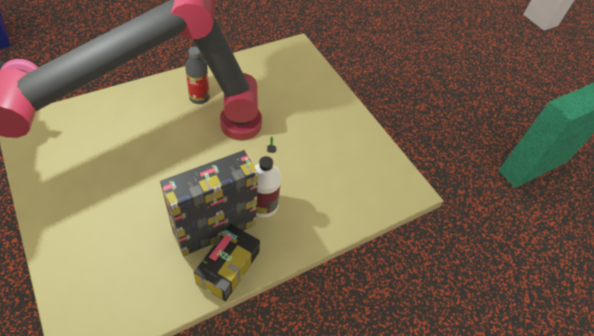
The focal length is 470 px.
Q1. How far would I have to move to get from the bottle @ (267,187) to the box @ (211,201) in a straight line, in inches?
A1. 5 inches

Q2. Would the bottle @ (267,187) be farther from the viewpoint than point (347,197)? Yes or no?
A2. no

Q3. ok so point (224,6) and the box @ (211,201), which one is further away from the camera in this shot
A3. point (224,6)

